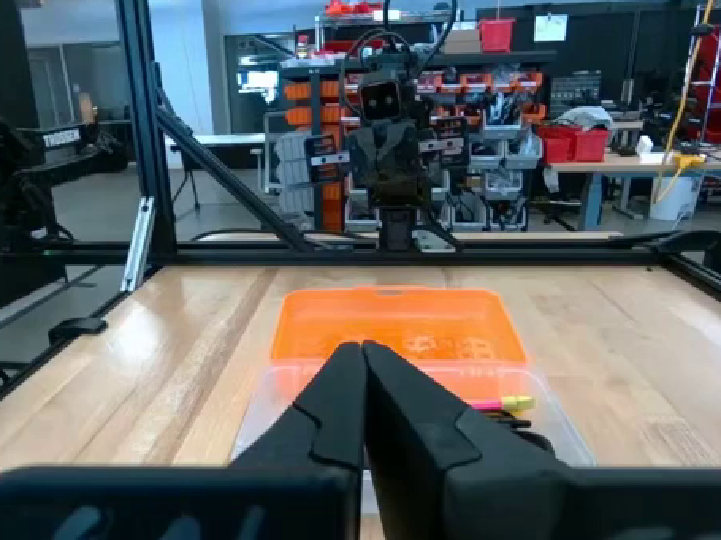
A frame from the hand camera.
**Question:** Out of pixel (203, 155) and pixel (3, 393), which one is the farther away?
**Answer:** pixel (203, 155)

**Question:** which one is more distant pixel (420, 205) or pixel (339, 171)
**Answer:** pixel (420, 205)

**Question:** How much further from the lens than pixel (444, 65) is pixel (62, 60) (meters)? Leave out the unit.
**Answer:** 1.841

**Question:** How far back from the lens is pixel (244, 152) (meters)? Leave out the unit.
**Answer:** 4.456

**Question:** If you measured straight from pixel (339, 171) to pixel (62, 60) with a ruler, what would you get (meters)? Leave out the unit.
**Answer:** 4.693

